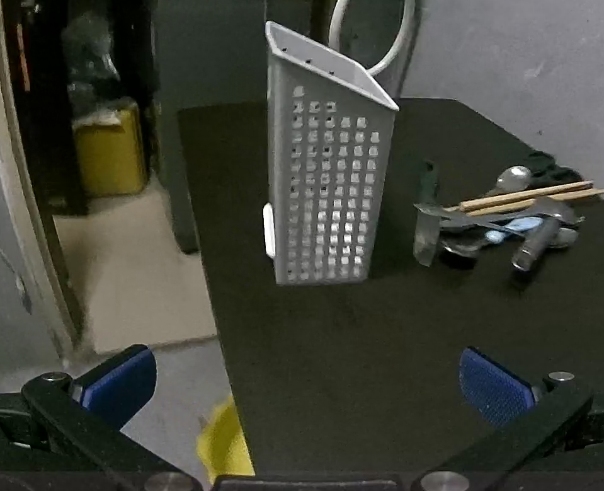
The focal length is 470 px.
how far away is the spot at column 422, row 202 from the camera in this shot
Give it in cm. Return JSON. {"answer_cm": 45.1}
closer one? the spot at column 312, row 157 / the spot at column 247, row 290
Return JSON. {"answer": "spot at column 312, row 157"}
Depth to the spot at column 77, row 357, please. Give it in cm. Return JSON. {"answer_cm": 117.8}
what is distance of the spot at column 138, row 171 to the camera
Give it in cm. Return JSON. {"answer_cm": 178.0}
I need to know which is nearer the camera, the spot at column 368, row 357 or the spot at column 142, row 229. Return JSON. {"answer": "spot at column 368, row 357"}
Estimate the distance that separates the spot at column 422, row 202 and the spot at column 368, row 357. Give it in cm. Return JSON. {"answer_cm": 20.4}
